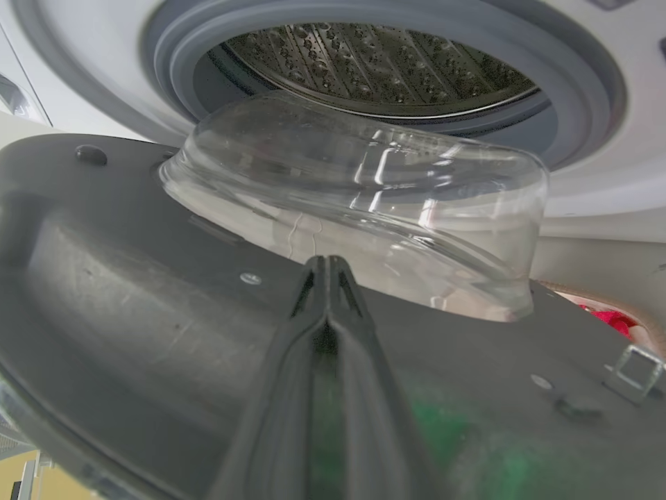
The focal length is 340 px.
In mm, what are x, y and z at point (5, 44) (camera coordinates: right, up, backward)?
(-220, 138, -209)

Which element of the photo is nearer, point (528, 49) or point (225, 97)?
point (528, 49)

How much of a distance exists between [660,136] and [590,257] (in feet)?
1.267

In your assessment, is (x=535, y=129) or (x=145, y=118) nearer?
(x=535, y=129)

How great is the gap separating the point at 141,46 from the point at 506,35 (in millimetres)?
221

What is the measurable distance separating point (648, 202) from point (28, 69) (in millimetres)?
546

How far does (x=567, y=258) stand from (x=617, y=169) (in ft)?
1.086

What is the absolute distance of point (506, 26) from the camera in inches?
6.28

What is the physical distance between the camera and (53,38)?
0.210 metres

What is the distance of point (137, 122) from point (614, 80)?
0.401 meters

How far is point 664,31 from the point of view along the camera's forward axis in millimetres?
142

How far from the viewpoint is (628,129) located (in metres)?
0.226

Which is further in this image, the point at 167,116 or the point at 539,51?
the point at 167,116

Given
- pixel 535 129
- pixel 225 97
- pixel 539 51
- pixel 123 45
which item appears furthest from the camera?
pixel 225 97

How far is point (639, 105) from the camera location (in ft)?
0.654

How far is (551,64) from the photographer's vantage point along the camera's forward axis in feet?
0.591

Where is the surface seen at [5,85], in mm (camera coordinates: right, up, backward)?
(-289, 145, -278)

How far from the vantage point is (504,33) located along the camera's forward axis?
16.5 cm

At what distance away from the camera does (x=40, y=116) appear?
1.112 ft

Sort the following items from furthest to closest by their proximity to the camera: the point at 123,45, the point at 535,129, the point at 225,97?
the point at 225,97 > the point at 535,129 > the point at 123,45

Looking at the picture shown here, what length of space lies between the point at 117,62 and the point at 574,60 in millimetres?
296

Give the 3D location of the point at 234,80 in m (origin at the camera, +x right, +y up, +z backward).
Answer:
(-0.103, 0.177, -0.351)

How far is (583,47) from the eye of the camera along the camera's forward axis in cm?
16.4
